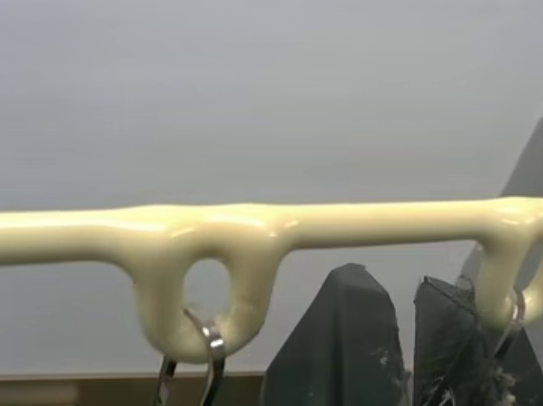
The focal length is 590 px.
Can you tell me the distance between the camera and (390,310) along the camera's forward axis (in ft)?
0.253

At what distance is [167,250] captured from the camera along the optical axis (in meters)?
0.070

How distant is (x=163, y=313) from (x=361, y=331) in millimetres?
25

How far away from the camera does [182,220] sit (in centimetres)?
7.2

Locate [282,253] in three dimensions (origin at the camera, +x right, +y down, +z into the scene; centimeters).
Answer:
(0.1, 0.6, 7.4)

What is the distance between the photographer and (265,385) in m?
0.077

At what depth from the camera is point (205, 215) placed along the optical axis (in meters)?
0.073

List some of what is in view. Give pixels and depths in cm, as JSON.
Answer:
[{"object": "metal clip", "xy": [512, 327], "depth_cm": 7.5}]

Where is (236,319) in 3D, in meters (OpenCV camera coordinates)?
(-0.005, 0.015, 0.077)

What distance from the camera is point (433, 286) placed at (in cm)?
9.4

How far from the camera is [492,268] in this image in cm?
7.5

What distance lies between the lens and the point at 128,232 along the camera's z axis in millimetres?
70

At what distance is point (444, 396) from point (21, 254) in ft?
0.173
